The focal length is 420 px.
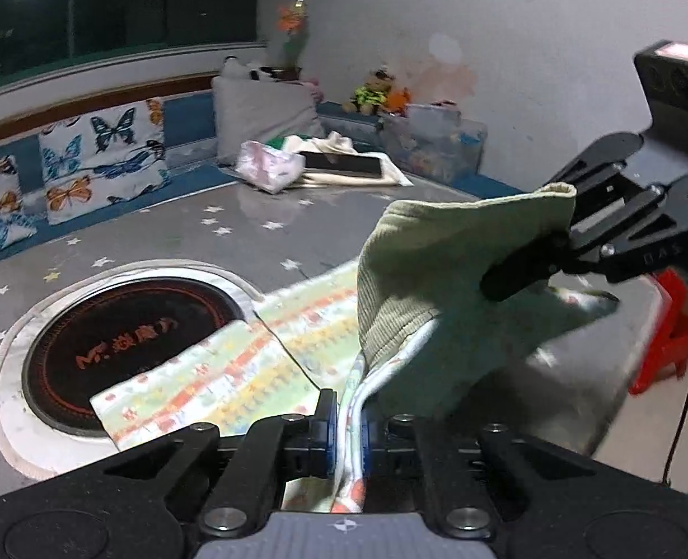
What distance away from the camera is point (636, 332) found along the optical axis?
15.29 inches

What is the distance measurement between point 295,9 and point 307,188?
6.457 feet

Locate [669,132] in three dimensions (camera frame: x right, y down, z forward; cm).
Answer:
(20.1, -9.4, 18.8)

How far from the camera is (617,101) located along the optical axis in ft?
4.197

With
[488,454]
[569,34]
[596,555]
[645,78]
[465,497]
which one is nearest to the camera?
[596,555]

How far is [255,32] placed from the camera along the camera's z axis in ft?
8.993

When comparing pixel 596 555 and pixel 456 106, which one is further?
pixel 456 106

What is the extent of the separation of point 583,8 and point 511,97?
0.557m

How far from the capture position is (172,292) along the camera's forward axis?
44.5 centimetres

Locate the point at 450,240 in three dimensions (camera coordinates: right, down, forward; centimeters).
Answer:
(4.8, -1.7, 18.2)

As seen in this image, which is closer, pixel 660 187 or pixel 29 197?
pixel 660 187

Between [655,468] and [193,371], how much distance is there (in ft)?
4.551

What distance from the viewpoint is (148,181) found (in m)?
1.712

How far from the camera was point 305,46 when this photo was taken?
244.8 centimetres

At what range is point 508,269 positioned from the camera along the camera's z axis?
0.657ft

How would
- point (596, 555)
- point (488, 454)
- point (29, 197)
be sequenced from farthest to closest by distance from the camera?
point (29, 197), point (488, 454), point (596, 555)

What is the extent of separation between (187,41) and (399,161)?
1.853 m

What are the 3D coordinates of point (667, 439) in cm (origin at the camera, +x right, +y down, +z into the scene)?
(111.9, 53.8, 103.7)

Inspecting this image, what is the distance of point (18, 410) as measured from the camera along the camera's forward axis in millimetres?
276

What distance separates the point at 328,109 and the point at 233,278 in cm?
209.6

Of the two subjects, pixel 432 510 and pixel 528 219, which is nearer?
pixel 432 510

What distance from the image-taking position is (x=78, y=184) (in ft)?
4.992

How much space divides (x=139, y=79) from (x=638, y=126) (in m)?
2.682
